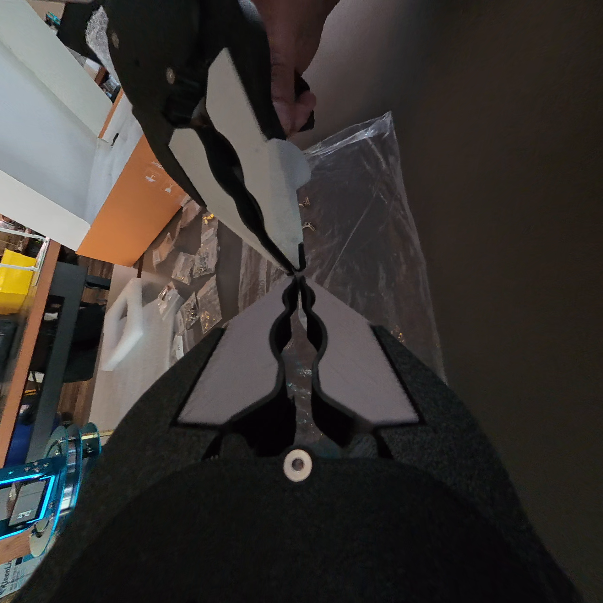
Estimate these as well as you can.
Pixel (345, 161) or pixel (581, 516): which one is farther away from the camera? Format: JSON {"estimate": "pixel (345, 161)"}
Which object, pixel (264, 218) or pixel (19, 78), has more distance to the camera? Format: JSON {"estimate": "pixel (19, 78)"}
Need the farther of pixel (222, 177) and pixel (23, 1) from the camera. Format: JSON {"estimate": "pixel (23, 1)"}
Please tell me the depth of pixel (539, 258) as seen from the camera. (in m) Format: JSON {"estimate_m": 0.122}
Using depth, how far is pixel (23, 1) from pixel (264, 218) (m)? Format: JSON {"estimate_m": 0.652}
